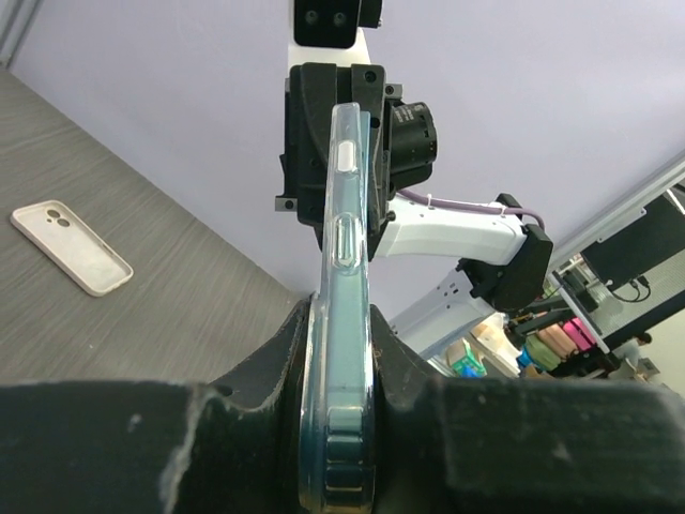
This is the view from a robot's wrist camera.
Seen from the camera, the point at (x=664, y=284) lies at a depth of 413.4 cm.
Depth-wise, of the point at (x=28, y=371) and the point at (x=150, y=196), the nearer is the point at (x=28, y=371).
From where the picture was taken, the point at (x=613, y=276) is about 92.8 cm away.
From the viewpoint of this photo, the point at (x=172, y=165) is 80.3 cm away.
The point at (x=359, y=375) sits 7.9 cm from the camera.
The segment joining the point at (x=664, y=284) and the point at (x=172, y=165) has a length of 486.4 cm.
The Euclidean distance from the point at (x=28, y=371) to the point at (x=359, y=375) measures 48.0 cm.
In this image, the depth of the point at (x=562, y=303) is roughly 137.5 cm.
